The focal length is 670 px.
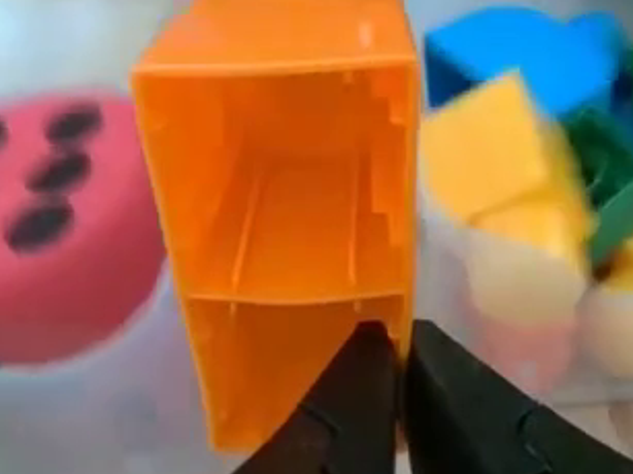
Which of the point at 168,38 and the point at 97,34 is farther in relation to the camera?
the point at 97,34

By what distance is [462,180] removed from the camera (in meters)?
0.17

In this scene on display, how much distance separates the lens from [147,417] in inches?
6.51

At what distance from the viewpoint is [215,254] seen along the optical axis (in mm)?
106

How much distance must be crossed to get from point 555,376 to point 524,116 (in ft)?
0.24

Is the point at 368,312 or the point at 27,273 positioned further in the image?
the point at 27,273

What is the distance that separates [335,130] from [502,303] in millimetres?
63

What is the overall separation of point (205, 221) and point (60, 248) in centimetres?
6.4

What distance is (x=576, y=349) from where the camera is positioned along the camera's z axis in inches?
6.77

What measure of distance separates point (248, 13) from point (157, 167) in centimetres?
3.2

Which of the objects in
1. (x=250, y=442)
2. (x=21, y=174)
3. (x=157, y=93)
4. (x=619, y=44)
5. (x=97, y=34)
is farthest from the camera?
(x=97, y=34)

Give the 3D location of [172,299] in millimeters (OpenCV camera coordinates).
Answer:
(-31, 14, 146)

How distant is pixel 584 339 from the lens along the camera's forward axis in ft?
0.55

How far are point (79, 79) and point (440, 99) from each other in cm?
22.5

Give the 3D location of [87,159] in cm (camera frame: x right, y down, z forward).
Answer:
(-6.0, -2.0, 17.4)

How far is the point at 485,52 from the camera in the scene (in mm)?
211

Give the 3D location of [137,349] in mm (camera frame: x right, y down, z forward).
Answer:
(-37, 23, 139)

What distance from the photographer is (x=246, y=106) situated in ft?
0.40

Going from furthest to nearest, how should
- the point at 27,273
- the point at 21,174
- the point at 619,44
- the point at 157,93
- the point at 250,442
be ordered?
the point at 619,44 → the point at 21,174 → the point at 27,273 → the point at 250,442 → the point at 157,93

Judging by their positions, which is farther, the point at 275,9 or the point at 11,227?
the point at 11,227

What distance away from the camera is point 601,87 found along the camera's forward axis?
0.19 meters

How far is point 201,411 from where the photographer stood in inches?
7.04

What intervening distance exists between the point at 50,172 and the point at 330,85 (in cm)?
9.0
